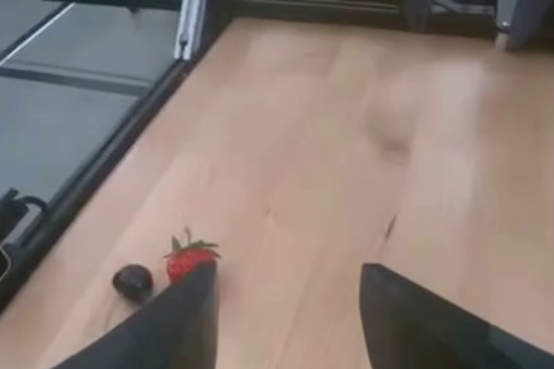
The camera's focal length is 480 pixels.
- Which direction, left or right, aligns the end effector with the dark cherry?
- left
- How far does the hand have to reach forward to get level with the dark cherry in centimeters? Roughly is fine. Write numbers in words.
- eighteen centimetres
